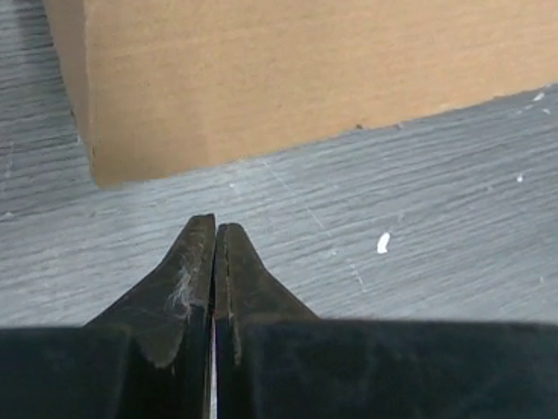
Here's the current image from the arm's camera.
hey which is further back, the surface at (464,240) or the surface at (20,260) the surface at (464,240)
Is the surface at (99,23) farther from the camera than the surface at (323,330)? Answer yes or no. yes
Which of these is closer to the viewer: the surface at (270,28) or the surface at (373,161)? the surface at (270,28)
The surface at (373,161) and the surface at (464,240): distance in centimetres? 6.9 centimetres
How far is the surface at (99,23) from the surface at (323,330) in centimetres? 10.2 centimetres
